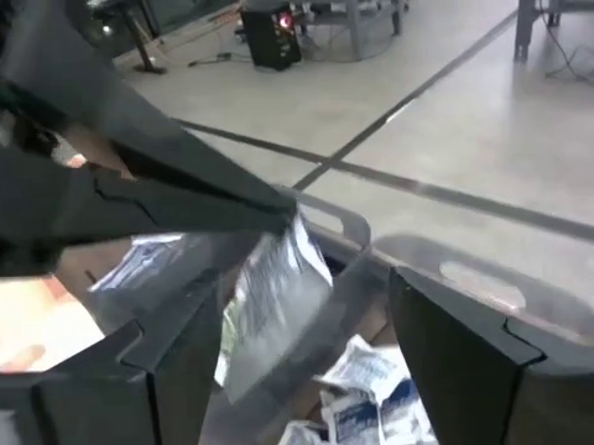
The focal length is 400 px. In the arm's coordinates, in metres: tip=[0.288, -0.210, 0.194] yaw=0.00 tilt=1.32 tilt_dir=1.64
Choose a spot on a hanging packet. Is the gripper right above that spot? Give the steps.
Hanging packet: pixel (270, 291)
Spot straight below the gripper: (316, 287)
Gap right in the image: about -0.011 m
Gap up in the image: about -0.004 m
Image right, in the arm's axes = (cos(yaw), sin(yaw)) = (cos(0.00), sin(0.00)) = (1.000, 0.000)
Image up, in the arm's axes = (-sin(yaw), cos(yaw)) = (0.000, 1.000)
Move = gap right * image right + gap up * image up = -0.011 * (1.000, 0.000) + (-0.004) * (0.000, 1.000) = (-0.011, -0.004) m
Goal = tip + move = (0.288, -0.210) + (-0.011, -0.004) = (0.277, -0.214) m
Distance to move = sqrt((-0.011)^2 + (-0.004)^2) = 0.012 m
Lined up (within 0.02 m)? 0.012 < 0.02, so yes
